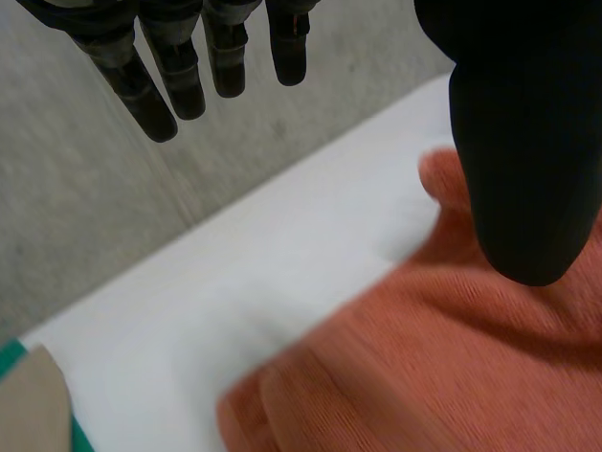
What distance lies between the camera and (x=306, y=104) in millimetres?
674

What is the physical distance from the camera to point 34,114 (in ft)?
1.497

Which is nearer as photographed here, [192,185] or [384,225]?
[384,225]

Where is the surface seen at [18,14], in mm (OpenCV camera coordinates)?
(-320, -240, 426)

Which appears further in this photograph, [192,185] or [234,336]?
[192,185]

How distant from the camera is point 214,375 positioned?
30.1 centimetres

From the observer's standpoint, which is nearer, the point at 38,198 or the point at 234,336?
the point at 234,336

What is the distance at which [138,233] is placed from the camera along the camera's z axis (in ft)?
1.835

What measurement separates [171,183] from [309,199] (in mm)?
214

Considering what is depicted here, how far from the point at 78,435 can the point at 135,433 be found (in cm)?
5.6

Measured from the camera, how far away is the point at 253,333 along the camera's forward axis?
1.088ft

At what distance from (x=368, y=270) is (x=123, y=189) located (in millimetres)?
376

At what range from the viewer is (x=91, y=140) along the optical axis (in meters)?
0.497

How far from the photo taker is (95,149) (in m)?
0.502

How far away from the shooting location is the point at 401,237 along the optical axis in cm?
37.9

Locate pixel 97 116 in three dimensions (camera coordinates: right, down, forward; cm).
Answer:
(-26.9, -14.5, 49.4)

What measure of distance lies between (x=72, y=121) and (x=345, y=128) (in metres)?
0.461

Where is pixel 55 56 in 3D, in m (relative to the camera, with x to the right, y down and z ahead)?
(-0.297, -0.206, 0.453)

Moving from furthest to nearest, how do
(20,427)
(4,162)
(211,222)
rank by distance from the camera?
1. (211,222)
2. (4,162)
3. (20,427)

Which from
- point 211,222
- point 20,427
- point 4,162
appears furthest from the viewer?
point 211,222

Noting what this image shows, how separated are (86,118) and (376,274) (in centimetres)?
42.0

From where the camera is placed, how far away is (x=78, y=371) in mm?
378

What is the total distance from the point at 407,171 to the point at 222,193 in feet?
0.980
